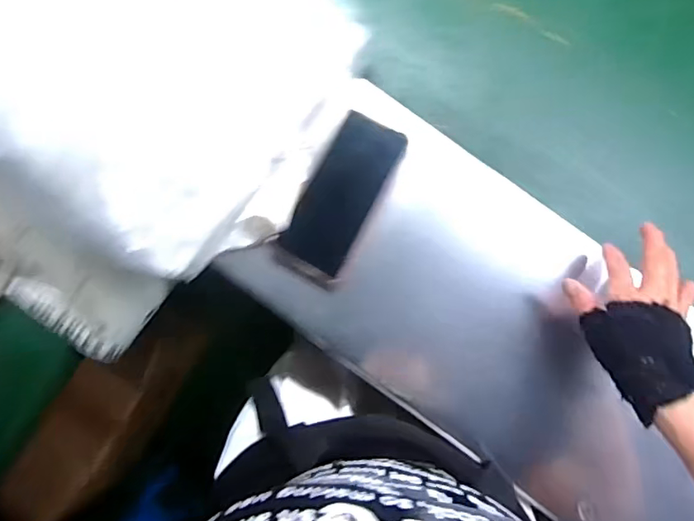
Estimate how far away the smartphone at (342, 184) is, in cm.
52.4
